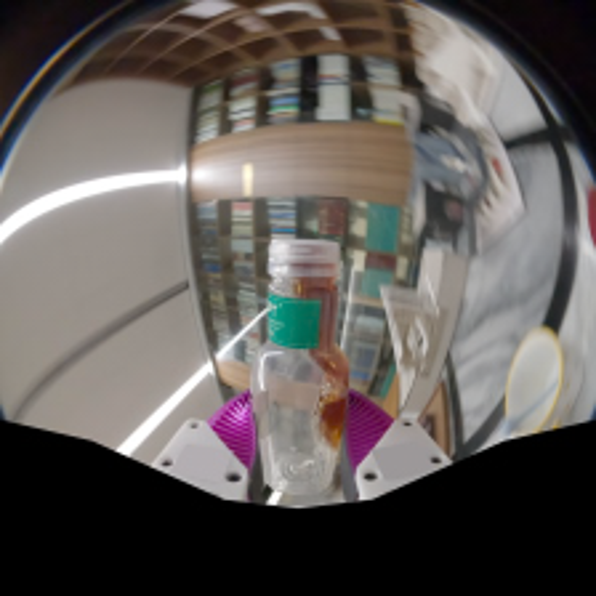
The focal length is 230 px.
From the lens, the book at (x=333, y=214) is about 1.999 m away.
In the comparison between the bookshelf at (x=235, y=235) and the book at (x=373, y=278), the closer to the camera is the book.
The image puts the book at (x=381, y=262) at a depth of 2.017 m.
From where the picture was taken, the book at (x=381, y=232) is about 1.908 m away.
